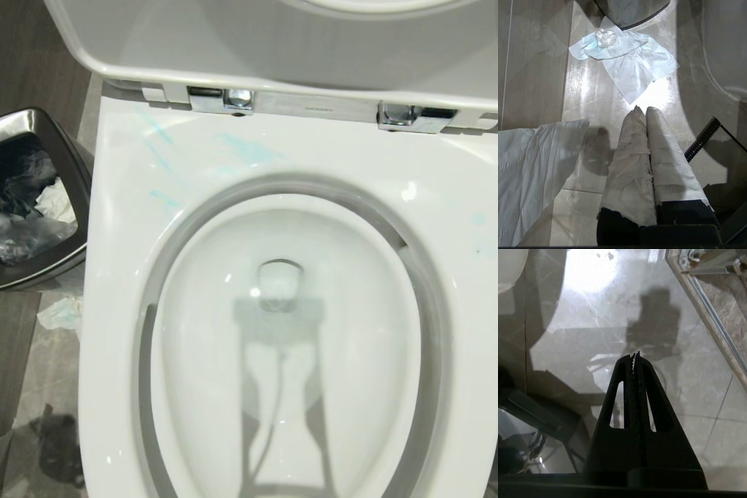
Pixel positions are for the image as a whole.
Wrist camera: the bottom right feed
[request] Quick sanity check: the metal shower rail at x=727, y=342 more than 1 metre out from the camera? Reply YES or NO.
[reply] NO
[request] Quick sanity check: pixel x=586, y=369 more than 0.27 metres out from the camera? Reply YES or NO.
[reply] YES
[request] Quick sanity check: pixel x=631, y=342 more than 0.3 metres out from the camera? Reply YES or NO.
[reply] YES
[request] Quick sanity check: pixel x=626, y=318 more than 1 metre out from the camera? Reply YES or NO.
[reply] NO
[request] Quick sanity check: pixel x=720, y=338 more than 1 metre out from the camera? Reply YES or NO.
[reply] NO
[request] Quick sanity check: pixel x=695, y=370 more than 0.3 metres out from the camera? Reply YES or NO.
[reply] YES
